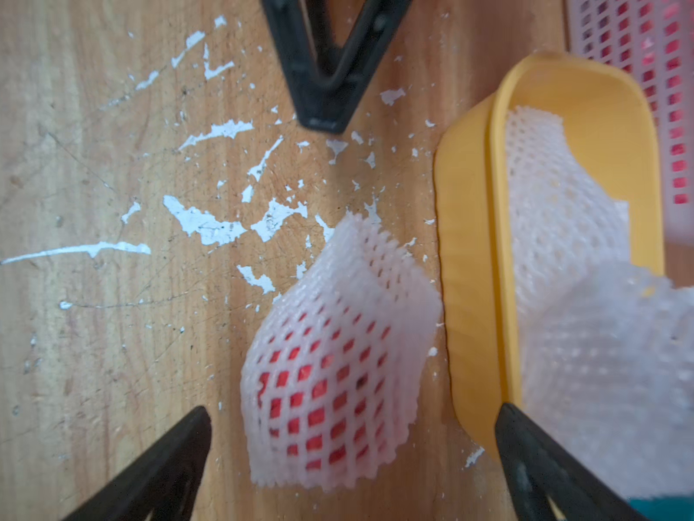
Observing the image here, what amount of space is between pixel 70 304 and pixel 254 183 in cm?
9.5

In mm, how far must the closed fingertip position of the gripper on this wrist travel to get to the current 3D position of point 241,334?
87

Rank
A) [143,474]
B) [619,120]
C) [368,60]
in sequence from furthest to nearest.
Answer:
[619,120] > [368,60] > [143,474]

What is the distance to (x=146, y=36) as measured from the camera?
0.457 ft

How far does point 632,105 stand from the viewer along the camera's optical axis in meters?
0.187

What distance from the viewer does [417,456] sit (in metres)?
0.206

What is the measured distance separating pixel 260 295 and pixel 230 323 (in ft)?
0.066

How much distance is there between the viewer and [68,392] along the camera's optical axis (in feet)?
0.430

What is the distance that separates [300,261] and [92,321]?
9.7 cm

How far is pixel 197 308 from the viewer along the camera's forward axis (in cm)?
15.0

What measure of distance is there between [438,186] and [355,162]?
0.059 metres

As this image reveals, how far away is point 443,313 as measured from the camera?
212mm

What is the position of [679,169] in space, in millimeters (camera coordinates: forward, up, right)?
(184, 56, 219)

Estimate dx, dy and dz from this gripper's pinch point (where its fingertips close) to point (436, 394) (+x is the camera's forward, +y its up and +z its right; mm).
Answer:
(115, -42, 61)

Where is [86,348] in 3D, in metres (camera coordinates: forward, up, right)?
(0.133, -0.037, -0.116)

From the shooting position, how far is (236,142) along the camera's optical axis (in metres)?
0.156

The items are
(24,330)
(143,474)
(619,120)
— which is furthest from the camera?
(619,120)

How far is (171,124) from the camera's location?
14.4 cm

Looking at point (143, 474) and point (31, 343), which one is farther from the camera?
point (31, 343)

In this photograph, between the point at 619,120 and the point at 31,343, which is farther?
the point at 619,120

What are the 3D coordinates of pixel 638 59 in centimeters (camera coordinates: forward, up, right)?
(20.1, 13.4, 21.0)

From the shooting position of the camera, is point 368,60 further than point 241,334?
No

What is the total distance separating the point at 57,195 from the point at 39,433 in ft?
0.310

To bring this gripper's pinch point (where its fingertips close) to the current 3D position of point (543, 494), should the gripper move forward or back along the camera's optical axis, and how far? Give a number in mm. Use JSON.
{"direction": "back", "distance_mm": 17}

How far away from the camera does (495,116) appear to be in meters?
0.141

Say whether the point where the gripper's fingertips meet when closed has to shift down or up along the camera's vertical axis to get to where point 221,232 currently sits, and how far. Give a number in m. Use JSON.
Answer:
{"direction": "up", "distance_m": 0.063}
